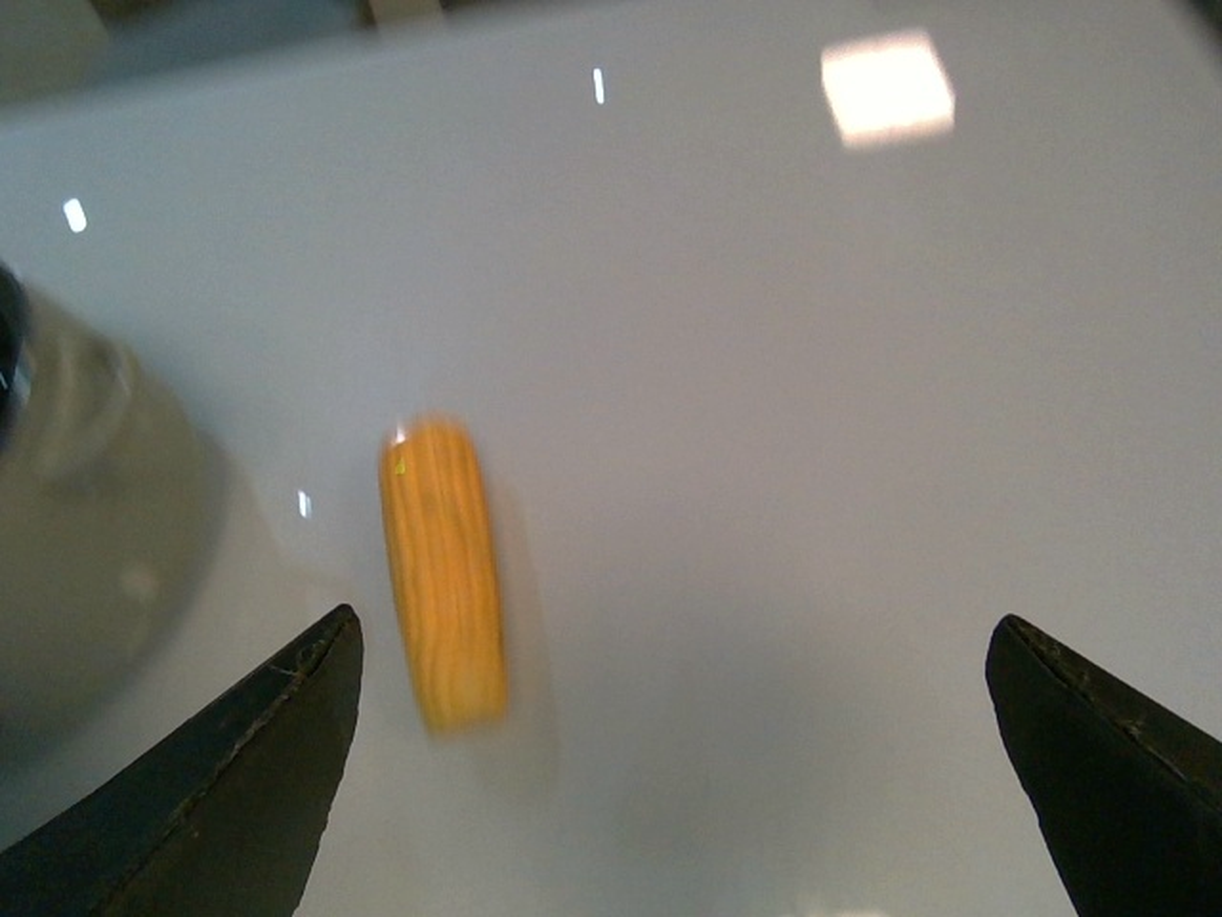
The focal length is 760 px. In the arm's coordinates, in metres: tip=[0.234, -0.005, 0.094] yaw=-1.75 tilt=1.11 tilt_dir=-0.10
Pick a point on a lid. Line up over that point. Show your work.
Lid: pixel (14, 314)
Where the gripper would land: (721, 862)
Offset right in the picture: about -0.292 m
Offset up in the picture: about 0.201 m
Picture right, in the arm's axes = (cos(yaw), sin(yaw)) = (cos(-1.75), sin(-1.75)) = (-0.178, -0.984)
Picture up, in the arm's axes = (-sin(yaw), cos(yaw)) = (0.984, -0.178)
Move = offset right * picture right + offset up * picture up = -0.292 * (-0.178, -0.984) + 0.201 * (0.984, -0.178) = (0.250, 0.252) m
Goal = tip + move = (0.234, -0.005) + (0.250, 0.252) = (0.484, 0.247) m
Distance to move = sqrt(0.250^2 + 0.252^2) = 0.355 m
Lined up before moving (within 0.02 m)? 0.355 >= 0.02, so no
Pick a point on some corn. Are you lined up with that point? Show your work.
Corn: pixel (434, 511)
Where the gripper would land: (721, 862)
Offset right in the picture: about -0.124 m
Offset up in the picture: about 0.145 m
Picture right, in the arm's axes = (cos(yaw), sin(yaw)) = (cos(-1.75), sin(-1.75)) = (-0.178, -0.984)
Picture up, in the arm's axes = (-sin(yaw), cos(yaw)) = (0.984, -0.178)
Move = offset right * picture right + offset up * picture up = -0.124 * (-0.178, -0.984) + 0.145 * (0.984, -0.178) = (0.165, 0.096) m
Goal = tip + move = (0.234, -0.005) + (0.165, 0.096) = (0.399, 0.091) m
Distance to move = sqrt(0.165^2 + 0.096^2) = 0.191 m
Lined up (within 0.02 m)? 0.191 >= 0.02, so no
